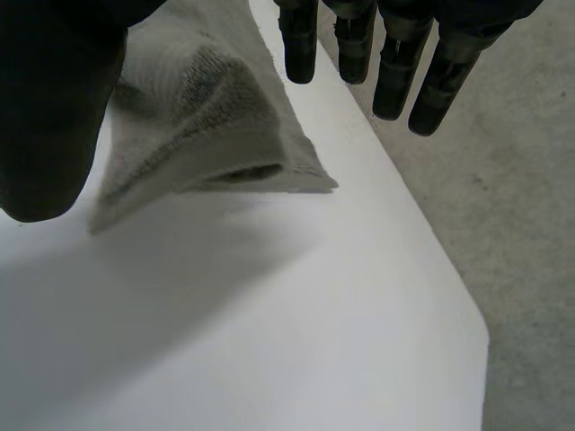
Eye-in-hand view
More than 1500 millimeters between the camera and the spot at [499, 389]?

No.

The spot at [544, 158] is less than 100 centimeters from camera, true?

Yes.

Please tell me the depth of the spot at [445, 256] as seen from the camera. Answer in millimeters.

629 millimeters.

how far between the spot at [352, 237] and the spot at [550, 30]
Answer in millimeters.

450 millimeters.

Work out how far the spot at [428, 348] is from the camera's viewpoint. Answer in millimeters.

389 millimeters.

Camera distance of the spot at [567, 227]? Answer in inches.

21.3 inches.

